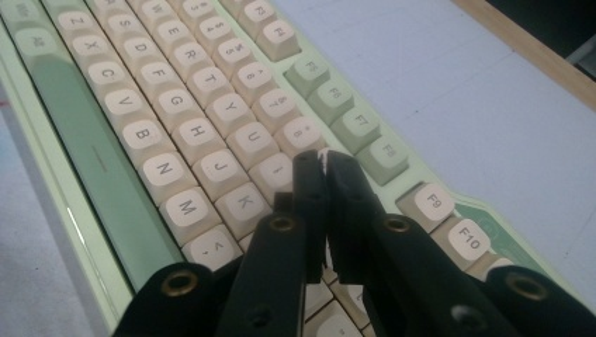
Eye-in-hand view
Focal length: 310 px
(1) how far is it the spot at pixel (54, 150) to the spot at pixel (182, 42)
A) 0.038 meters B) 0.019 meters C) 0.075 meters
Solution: C
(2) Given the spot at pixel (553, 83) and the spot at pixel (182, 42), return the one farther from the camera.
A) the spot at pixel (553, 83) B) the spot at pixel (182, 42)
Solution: A
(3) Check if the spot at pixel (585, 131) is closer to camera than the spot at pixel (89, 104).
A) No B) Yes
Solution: A
